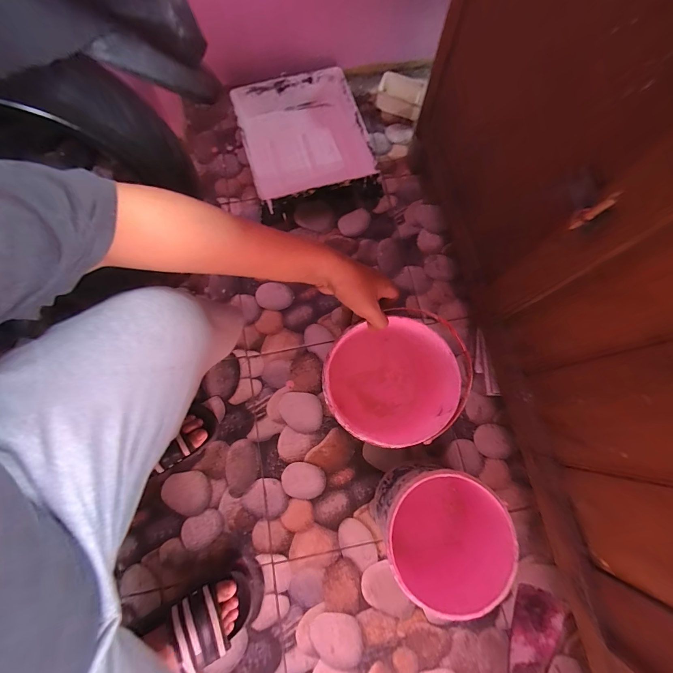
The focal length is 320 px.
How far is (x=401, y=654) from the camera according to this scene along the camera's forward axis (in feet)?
1.818

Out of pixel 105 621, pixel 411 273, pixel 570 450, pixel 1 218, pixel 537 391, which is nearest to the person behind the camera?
pixel 1 218

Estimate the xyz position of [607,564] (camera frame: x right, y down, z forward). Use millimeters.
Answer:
(365, 307, 428)

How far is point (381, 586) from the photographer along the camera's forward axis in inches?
22.65

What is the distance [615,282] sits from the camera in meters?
0.337

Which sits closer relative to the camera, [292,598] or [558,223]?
[558,223]

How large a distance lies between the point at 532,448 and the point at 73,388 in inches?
25.02

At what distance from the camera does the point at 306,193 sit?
2.364 ft

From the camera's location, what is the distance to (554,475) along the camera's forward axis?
49.8 cm

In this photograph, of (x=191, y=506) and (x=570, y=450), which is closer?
(x=570, y=450)

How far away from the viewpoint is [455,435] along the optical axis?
648 millimetres

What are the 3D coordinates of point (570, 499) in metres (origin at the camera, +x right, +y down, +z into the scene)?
(0.350, 0.245, 0.477)

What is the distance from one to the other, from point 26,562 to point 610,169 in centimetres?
63.2

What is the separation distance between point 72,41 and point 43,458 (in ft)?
1.319

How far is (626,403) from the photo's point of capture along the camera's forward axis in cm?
36.1

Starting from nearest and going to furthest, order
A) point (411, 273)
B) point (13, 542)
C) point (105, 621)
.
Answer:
point (13, 542), point (105, 621), point (411, 273)

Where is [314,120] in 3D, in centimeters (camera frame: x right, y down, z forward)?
(-5.8, -56.4, 83.2)

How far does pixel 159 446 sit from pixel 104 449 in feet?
0.191

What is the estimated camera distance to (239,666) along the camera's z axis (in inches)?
21.87

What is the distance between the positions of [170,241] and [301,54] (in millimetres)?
1066

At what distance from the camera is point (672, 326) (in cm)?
29.4

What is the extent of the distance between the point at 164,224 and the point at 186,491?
0.543 m

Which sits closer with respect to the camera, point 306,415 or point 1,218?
point 1,218
